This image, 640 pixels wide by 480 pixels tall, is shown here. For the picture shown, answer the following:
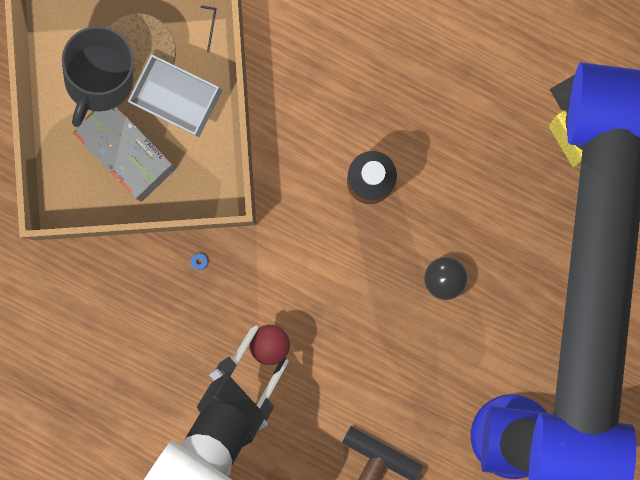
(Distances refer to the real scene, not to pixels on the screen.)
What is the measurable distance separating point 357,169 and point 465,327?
11.10 inches

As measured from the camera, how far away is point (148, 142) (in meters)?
2.252

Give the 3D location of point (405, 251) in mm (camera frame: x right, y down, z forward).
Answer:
(116, 16, 2325)

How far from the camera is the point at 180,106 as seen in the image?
7.394 feet

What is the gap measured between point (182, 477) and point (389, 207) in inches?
22.30

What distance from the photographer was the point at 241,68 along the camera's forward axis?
221.3 centimetres

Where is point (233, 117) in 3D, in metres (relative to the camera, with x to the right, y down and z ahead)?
(-0.117, -0.166, 2.328)

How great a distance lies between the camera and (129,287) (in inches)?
91.50

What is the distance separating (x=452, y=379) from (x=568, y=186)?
1.000 feet

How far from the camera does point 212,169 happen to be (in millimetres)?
2326

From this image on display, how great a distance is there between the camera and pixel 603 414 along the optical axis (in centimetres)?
168.2

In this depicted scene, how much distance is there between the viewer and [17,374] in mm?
2321

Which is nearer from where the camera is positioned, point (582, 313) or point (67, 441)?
point (582, 313)

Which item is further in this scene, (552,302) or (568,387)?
(552,302)

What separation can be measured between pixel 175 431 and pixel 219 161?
369mm

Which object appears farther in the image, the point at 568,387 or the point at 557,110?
the point at 557,110

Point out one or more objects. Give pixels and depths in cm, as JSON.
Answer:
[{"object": "ball", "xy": [270, 345], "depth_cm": 219.2}, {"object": "box", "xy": [125, 151], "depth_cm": 225.1}]

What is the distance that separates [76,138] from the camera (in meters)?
2.328
